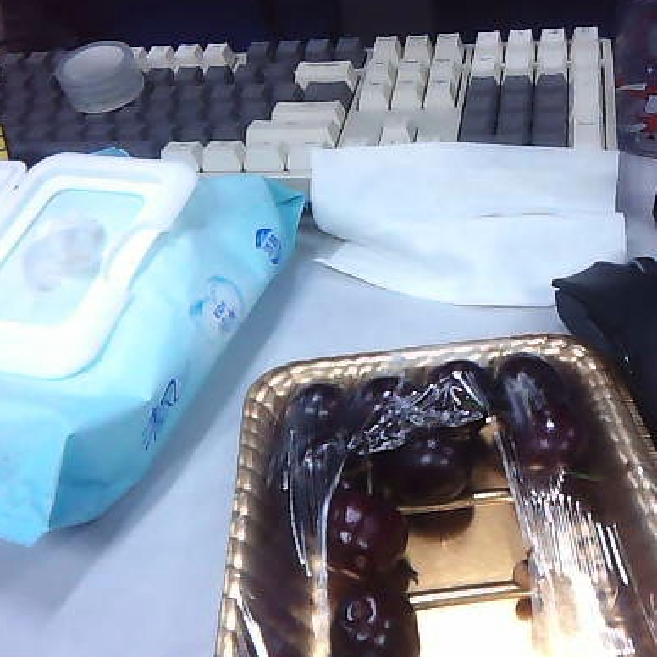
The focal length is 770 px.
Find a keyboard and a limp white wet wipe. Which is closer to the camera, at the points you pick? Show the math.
Keyboard: at (381, 83), depth: about 45.2 cm
Limp white wet wipe: at (466, 217), depth: about 38.3 cm
Depths: 38.3 < 45.2
Closer to the camera: limp white wet wipe
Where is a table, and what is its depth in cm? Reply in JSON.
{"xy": [75, 644], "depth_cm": 24.0}
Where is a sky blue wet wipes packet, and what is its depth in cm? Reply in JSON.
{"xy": [126, 395], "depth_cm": 27.1}
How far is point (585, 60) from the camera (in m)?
0.448
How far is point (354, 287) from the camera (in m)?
0.384
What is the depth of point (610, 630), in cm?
22.5
